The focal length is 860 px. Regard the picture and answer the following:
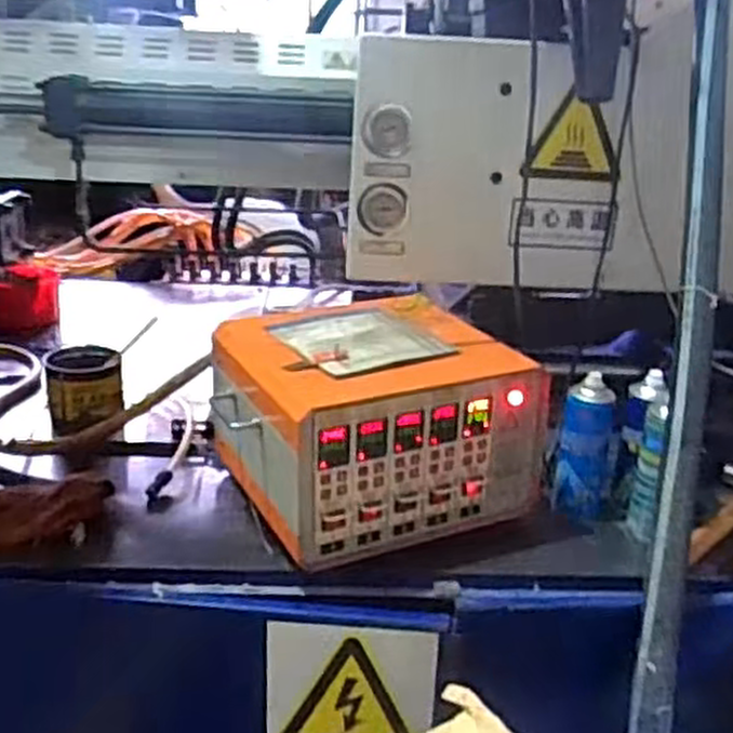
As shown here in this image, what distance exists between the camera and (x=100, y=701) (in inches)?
56.78

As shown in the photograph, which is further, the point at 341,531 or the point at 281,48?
the point at 281,48

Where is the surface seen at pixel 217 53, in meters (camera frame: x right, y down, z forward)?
(-0.254, -0.536, 1.448)

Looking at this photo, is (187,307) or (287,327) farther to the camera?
(187,307)

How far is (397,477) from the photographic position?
1.050m

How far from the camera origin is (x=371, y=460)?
1.024 meters

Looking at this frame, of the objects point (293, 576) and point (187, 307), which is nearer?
point (293, 576)

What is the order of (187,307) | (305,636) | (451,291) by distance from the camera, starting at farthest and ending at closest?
1. (187,307)
2. (451,291)
3. (305,636)

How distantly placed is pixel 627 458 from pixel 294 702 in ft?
1.793

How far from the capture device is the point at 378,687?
100.1 cm

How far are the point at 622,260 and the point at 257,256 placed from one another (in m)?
1.107

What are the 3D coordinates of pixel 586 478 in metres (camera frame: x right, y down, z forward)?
(0.302, 0.153, 1.183)

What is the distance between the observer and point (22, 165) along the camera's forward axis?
4.828 feet

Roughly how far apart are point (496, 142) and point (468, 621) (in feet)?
2.211

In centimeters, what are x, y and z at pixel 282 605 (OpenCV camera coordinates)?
(-9.7, 27.8, 100.1)

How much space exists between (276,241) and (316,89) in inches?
28.13

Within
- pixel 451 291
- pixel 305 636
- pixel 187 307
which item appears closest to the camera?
pixel 305 636

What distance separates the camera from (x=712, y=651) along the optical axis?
1.108 metres

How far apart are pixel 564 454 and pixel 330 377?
0.383m

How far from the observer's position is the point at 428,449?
1.056m

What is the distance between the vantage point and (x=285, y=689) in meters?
1.014

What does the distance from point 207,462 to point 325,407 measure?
1.233 feet

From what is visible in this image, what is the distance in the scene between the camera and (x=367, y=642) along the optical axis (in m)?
0.990
